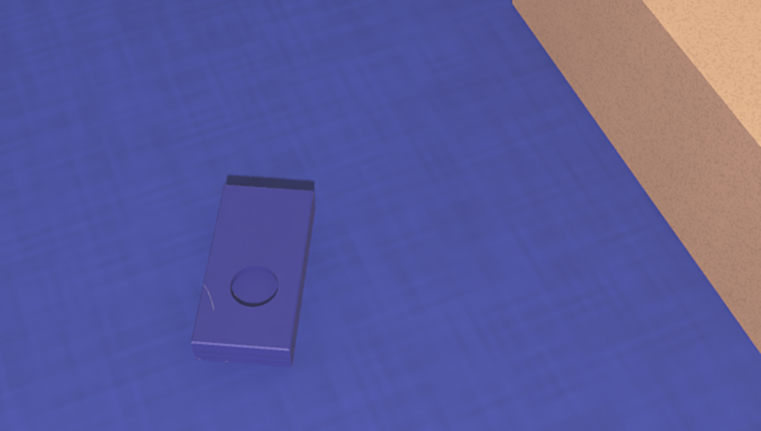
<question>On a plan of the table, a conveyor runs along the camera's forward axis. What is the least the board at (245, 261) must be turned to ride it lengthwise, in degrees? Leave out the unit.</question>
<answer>5</answer>
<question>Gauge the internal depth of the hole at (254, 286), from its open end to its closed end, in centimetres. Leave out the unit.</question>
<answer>0.3</answer>
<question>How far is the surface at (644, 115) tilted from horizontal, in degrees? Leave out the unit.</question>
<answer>90</answer>
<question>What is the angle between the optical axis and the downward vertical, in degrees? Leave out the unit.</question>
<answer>35</answer>
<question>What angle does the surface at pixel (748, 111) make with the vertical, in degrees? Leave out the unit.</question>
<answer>90</answer>
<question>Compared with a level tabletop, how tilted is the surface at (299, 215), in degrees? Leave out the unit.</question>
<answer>0</answer>
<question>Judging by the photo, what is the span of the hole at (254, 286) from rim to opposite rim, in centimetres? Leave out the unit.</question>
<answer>1.7</answer>
